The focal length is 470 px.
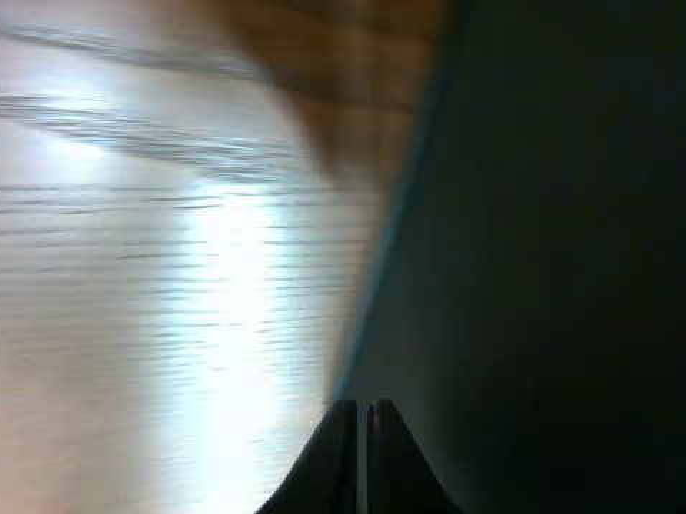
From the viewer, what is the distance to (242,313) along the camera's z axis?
131 millimetres

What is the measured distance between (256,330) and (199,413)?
0.046 m

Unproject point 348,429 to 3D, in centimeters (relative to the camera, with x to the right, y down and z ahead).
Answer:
(0.1, 3.0, 8.0)

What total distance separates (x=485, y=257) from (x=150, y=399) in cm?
11.2

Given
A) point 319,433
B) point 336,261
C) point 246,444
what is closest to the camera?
point 319,433

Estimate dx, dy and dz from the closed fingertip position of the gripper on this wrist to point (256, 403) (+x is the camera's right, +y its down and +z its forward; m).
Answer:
(-0.033, 0.017, 0.068)

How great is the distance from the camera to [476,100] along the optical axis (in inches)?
3.81

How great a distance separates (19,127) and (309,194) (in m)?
0.057

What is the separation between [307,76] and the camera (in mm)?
90

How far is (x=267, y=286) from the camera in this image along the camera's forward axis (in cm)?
12.6

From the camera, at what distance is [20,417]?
14.4cm

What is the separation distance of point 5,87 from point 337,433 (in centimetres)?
8.2

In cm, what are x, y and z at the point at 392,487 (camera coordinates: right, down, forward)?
(0.6, 3.0, 6.0)

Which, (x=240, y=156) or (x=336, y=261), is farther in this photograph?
(x=336, y=261)

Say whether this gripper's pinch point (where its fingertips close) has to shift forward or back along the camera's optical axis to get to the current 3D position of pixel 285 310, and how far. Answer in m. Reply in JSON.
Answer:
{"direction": "forward", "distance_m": 0.038}

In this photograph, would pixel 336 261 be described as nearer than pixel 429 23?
No

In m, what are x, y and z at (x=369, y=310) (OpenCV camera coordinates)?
(0.008, 0.016, 0.135)

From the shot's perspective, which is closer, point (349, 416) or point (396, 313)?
point (349, 416)

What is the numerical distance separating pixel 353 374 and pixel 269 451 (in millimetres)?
64

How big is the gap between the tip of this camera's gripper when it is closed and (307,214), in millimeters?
48

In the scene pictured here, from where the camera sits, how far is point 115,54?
0.082 meters

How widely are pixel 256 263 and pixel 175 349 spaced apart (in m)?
0.040

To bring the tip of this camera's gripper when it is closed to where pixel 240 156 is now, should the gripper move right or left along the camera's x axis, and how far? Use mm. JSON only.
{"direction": "left", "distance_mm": 24}

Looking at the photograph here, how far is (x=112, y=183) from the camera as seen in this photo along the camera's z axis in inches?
3.84

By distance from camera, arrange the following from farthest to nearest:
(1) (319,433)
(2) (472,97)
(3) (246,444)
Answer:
(3) (246,444) → (2) (472,97) → (1) (319,433)

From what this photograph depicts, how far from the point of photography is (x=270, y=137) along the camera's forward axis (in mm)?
97

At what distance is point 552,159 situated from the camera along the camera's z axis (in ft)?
0.336
